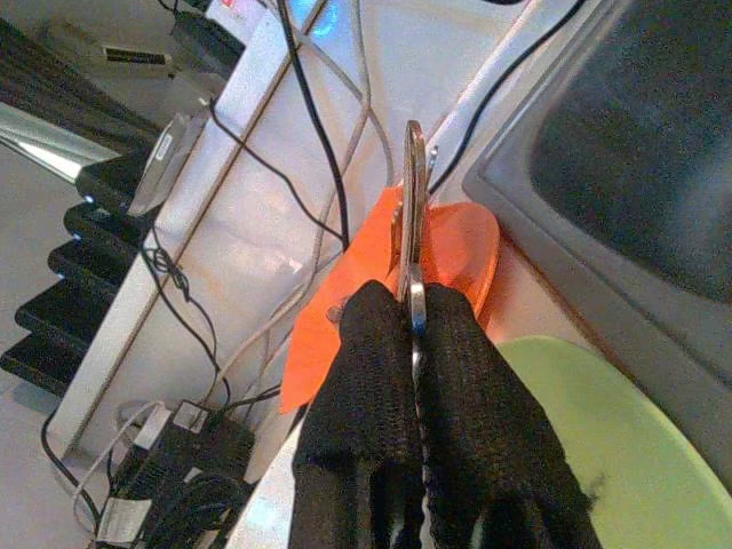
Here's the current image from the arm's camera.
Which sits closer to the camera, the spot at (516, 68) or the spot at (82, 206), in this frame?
The spot at (516, 68).
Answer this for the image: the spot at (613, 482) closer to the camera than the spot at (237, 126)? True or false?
True.
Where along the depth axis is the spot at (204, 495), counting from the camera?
45.2 cm.
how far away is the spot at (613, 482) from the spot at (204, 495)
43.1 cm.
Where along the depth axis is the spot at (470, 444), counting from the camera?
6.2 cm.
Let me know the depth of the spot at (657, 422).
13.1 cm.
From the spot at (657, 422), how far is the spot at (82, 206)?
63.5 cm.
